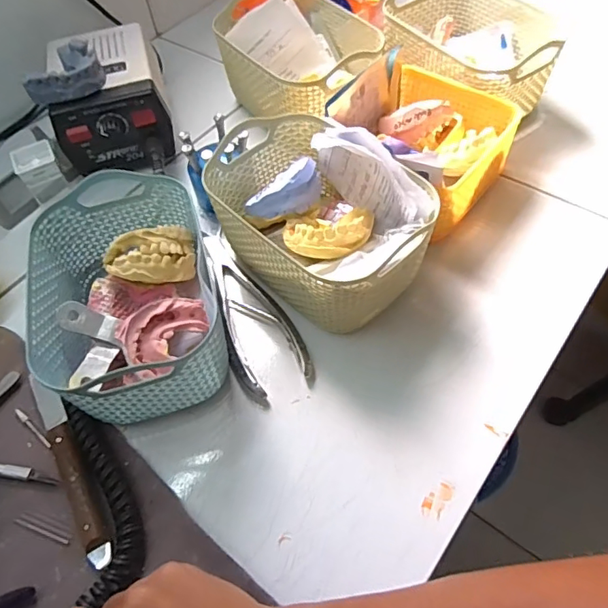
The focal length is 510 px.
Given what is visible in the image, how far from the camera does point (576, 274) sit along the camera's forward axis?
1.361 ft

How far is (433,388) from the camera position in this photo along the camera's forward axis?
0.37 meters

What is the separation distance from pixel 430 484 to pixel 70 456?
238 millimetres

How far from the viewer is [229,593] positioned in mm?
252

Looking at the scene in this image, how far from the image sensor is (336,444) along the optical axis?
35.4cm

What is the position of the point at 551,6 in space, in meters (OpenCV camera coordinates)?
(0.280, -0.336, 0.580)

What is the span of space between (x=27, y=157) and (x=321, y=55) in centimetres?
29.5

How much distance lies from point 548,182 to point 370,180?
0.19m

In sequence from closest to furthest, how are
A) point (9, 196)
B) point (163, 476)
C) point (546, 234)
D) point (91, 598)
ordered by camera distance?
point (91, 598) < point (163, 476) < point (546, 234) < point (9, 196)

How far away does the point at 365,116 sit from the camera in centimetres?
47.3

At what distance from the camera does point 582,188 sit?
18.30 inches

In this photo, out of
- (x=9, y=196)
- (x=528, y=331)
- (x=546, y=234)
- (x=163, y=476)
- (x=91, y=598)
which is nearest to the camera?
(x=91, y=598)

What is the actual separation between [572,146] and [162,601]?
1.648ft

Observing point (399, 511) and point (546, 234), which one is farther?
point (546, 234)

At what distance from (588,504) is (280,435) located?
1.00 metres

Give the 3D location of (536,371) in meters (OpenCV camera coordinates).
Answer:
(0.168, 0.049, 0.370)

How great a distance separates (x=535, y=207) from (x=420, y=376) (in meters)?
0.20

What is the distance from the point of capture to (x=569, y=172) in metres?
0.47

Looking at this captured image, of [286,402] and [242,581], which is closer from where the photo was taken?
[242,581]

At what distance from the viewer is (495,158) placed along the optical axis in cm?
43.6

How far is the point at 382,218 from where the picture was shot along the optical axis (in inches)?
16.41

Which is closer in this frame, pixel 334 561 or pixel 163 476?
pixel 334 561

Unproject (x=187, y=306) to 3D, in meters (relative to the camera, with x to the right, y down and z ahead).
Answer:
(-0.087, 0.002, 0.380)
